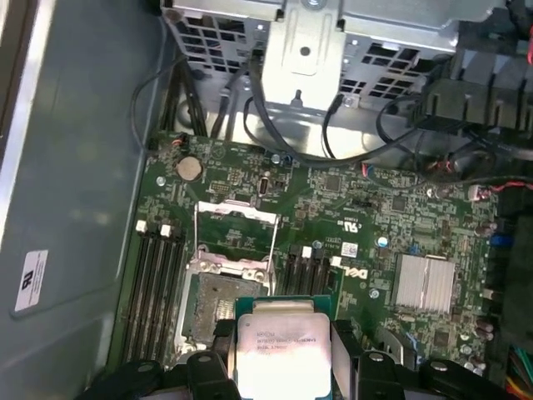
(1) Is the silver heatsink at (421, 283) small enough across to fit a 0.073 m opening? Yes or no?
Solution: yes
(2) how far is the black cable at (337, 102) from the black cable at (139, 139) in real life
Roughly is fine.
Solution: 0.17 m
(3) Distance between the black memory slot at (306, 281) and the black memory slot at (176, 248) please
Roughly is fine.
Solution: 0.11 m
